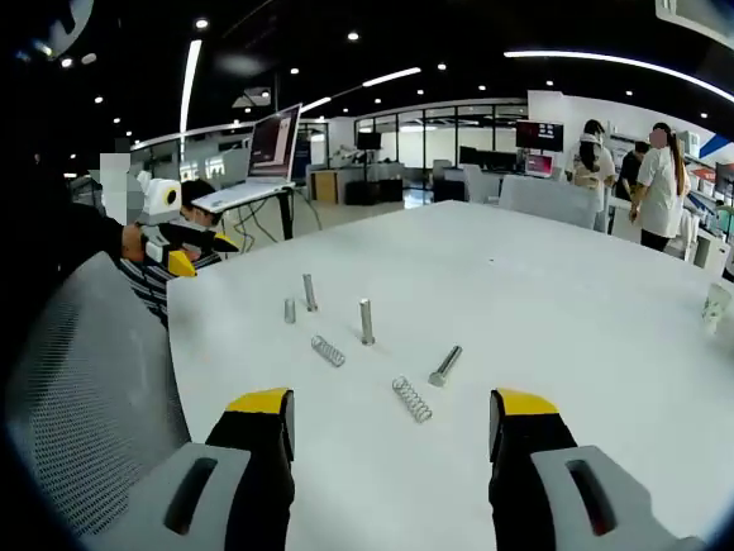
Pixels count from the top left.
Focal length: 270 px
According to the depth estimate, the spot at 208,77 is 9.2 ft from the camera.
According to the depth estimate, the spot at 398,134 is 16.4 ft from the camera.
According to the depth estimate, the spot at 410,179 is 16.3 ft from the camera.
